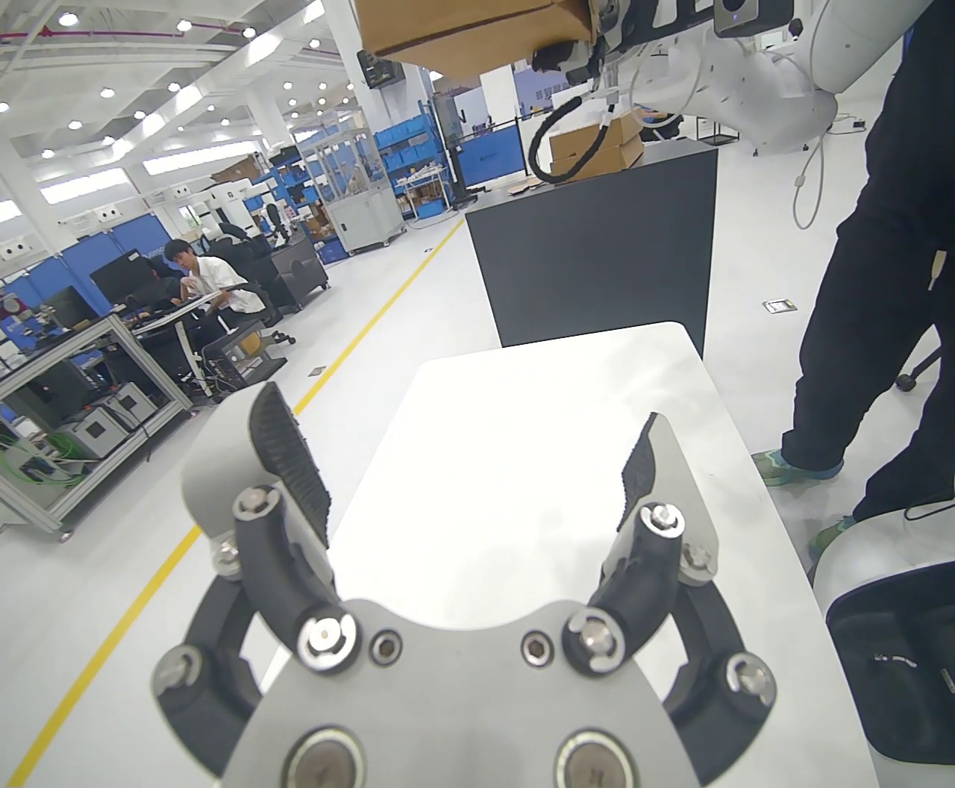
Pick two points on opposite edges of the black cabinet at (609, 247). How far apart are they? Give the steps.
Physical size ≈ 75.0 cm
Edge pixels: (473, 241), (712, 252)
Apparent size = √((712 − 473)² + (252 − 241)²) = 239 px
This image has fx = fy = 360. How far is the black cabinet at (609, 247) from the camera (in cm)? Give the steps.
Distance = focal length × physical size ÷ apparent size = 360 × 75.0 ÷ 239 = 113.0 cm
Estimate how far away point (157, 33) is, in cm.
435.7
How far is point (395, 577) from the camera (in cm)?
47.2
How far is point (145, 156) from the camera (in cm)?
556.5
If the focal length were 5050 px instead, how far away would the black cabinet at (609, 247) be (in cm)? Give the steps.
Distance = focal length × physical size ÷ apparent size = 5050 × 75.0 ÷ 239 = 1584.7 cm
